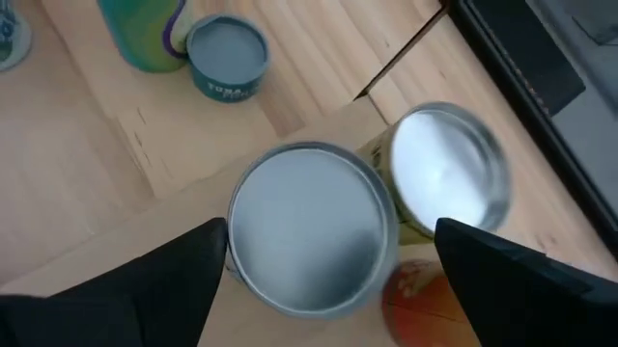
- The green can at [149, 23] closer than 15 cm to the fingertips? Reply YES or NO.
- NO.
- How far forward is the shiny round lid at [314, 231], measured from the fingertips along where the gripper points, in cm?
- 0.9 cm.
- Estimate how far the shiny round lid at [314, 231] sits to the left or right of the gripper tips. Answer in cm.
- I'd say 0.8 cm left.
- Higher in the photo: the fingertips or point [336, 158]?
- In the photo, point [336, 158] appears higher than the fingertips.
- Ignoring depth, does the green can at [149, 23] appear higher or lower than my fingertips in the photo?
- The green can at [149, 23] is higher in the photo.
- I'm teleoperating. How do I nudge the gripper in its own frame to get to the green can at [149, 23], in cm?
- Move the gripper 11.6 cm left, 7.8 cm up and 13.4 cm forward.
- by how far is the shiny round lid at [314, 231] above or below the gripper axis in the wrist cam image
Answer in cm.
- Should be 0.6 cm down.
